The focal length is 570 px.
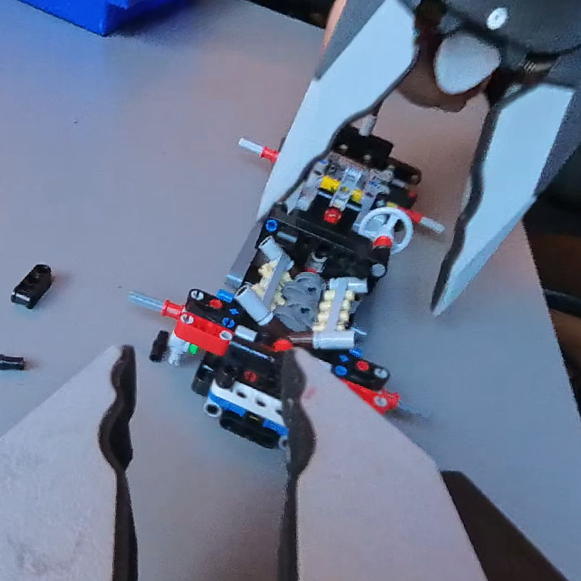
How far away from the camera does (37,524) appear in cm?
7.3

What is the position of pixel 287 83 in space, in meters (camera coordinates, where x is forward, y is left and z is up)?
(0.523, 0.012, 0.160)

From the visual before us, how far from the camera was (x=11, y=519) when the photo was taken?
0.073 metres

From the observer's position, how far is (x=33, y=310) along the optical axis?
0.231 meters

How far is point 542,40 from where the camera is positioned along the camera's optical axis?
0.865ft

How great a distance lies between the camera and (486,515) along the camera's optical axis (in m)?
0.085

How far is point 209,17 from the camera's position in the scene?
1.914 feet

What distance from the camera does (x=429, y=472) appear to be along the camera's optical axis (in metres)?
0.093

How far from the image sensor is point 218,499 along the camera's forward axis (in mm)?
192

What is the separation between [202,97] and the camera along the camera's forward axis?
0.449 m
